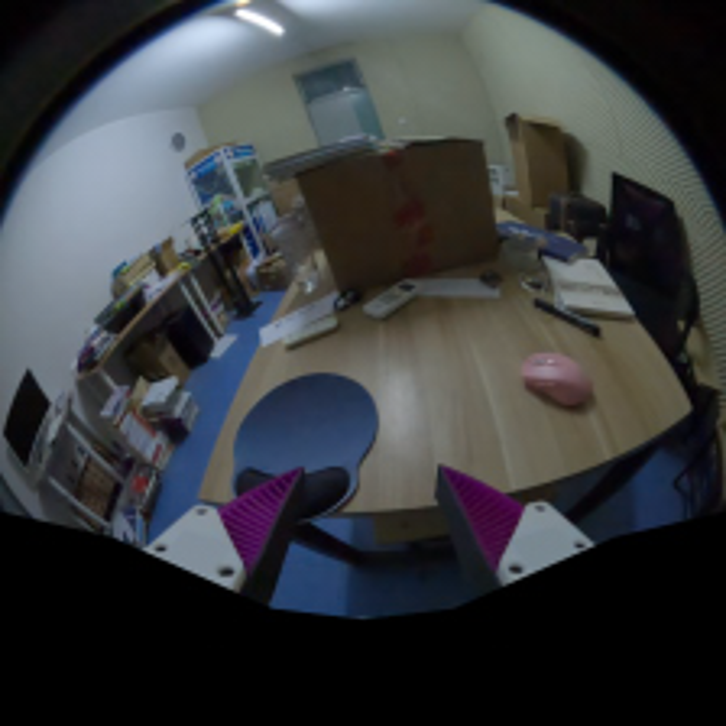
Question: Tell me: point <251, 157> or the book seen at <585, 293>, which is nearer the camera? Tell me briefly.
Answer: The book seen at <585, 293> is closer.

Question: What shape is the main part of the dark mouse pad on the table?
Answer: The main part of the mouse pad is rounded, close to a circle.

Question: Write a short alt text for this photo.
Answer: A fisheye view from a gripper facing a wooden desk with a mouse pad, a computer mouse and a big cardboard box in a cluttered office.

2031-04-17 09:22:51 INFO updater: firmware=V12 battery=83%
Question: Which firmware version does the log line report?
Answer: The log line reports firmware version V12.

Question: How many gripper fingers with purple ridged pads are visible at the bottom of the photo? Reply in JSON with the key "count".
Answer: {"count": 2}

